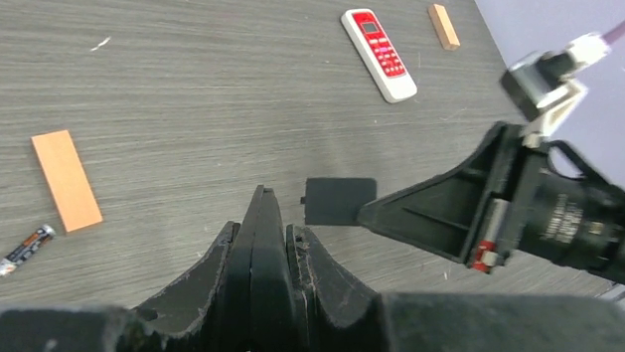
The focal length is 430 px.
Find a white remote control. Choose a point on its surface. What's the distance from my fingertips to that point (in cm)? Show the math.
Where the fingertips would meet: at (269, 237), depth ≈ 14.9 cm
White remote control: at (361, 24), depth ≈ 55.0 cm
Forward = object depth - fingertip depth = 55.0 - 14.9 = 40.1 cm
Right of the fingertips ≈ 11.0 cm
Down from the fingertips ≈ -22.3 cm
Distance = sqrt(forward^2 + right^2 + down^2) = sqrt(40.1^2 + 11.0^2 + (-22.3)^2) = 47.2 cm
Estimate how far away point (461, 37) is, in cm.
70.3
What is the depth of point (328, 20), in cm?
54.5
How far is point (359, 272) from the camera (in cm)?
41.8
